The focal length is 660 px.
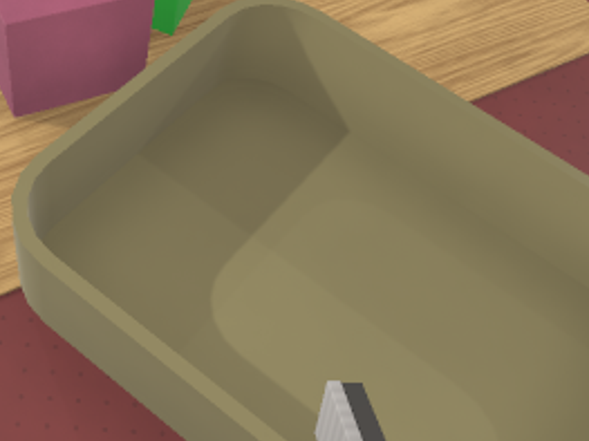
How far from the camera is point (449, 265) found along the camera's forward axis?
1.239 feet

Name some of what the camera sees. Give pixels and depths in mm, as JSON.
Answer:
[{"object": "bin", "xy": [390, 280], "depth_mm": 361}]

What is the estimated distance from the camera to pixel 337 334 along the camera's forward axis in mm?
333

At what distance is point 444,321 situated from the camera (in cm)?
35.6

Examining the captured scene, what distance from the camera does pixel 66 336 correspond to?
287mm

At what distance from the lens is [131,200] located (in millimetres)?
343

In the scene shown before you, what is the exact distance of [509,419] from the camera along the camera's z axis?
334 millimetres
